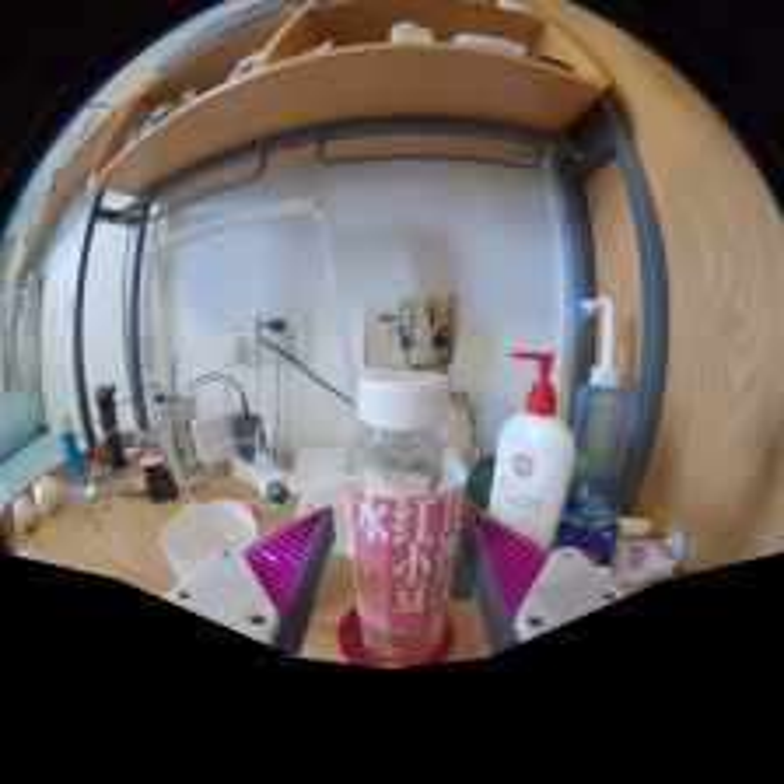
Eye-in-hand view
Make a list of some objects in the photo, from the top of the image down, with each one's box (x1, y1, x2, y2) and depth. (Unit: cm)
- blue small bottle: [567, 298, 630, 518]; 26.7 cm
- white pump bottle: [490, 354, 574, 550]; 23.4 cm
- black power adapter: [231, 413, 266, 462]; 38.9 cm
- white power strip: [231, 458, 287, 497]; 38.3 cm
- black power adapter: [144, 462, 178, 504]; 31.1 cm
- white cup: [161, 500, 259, 578]; 17.9 cm
- white power strip: [164, 550, 280, 644]; 7.0 cm
- red round coaster: [336, 606, 455, 665]; 16.9 cm

